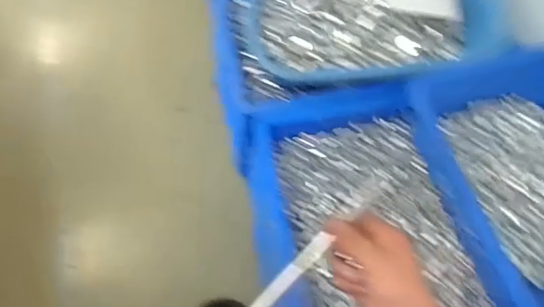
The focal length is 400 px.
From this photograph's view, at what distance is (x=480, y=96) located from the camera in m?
0.573

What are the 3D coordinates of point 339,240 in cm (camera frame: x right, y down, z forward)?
(6.3, 8.4, 41.8)

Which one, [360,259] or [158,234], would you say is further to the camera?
[158,234]

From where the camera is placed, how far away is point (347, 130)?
59.9 cm

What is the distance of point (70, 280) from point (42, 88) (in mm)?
428

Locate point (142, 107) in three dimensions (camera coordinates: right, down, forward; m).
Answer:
(-0.312, -0.110, 0.929)

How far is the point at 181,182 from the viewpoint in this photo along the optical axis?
3.076 feet

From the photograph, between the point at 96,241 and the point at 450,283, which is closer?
the point at 450,283

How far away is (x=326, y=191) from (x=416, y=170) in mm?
122

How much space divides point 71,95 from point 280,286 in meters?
0.705

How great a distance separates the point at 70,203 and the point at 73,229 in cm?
5.8

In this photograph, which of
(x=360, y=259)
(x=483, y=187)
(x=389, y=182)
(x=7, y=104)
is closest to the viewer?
(x=360, y=259)

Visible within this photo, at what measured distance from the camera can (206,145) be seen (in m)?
0.939

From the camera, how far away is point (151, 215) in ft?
3.030

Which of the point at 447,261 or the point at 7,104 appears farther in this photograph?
the point at 7,104

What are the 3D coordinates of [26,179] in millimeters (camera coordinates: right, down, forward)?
(-539, 59, 829)

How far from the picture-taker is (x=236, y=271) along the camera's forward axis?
87.4 centimetres

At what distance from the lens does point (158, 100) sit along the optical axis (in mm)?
949

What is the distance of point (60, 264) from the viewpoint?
0.852 metres

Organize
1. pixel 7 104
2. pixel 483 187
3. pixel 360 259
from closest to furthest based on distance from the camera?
pixel 360 259 < pixel 483 187 < pixel 7 104

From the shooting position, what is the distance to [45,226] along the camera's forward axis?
33.42 inches

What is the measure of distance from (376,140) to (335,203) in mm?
109

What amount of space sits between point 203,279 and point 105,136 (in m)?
0.391
